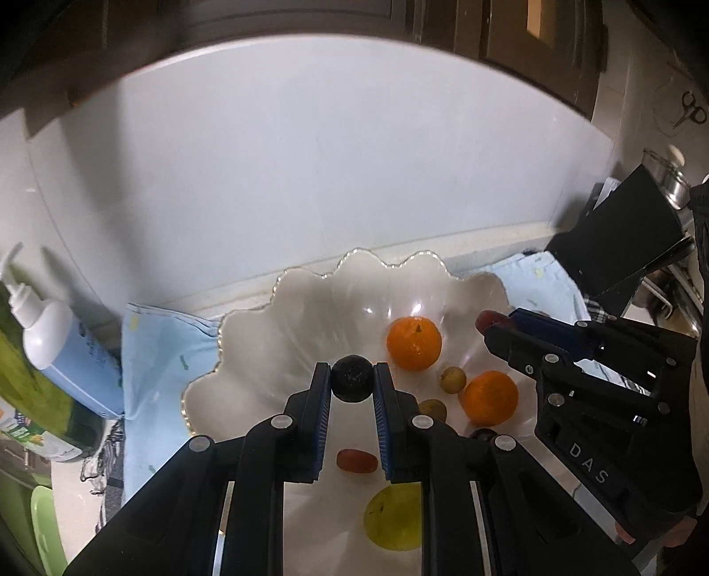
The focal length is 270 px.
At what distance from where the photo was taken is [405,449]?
0.234ft

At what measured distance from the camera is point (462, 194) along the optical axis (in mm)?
245

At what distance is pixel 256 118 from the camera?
0.437 feet

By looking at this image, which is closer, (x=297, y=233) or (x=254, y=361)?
(x=254, y=361)

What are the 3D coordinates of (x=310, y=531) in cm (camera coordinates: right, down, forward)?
(-2.7, 14.9, 12.9)

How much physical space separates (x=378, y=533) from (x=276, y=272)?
0.21 m

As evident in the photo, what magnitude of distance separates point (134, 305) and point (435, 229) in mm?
299

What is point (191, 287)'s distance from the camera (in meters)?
0.20

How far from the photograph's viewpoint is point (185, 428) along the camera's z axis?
18.1 centimetres

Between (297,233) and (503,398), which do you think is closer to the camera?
(503,398)

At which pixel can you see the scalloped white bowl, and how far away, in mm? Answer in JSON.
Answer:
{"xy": [310, 288], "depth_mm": 220}

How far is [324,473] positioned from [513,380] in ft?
0.56

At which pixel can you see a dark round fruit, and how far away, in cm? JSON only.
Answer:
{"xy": [352, 379], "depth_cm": 11.6}

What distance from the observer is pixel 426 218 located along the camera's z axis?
9.90 inches

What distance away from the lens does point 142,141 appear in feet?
0.35

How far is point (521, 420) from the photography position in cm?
17.7

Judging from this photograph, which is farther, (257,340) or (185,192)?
(257,340)

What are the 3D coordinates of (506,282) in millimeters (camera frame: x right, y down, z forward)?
(194, -24, 300)

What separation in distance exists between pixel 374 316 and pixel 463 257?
5.41 inches
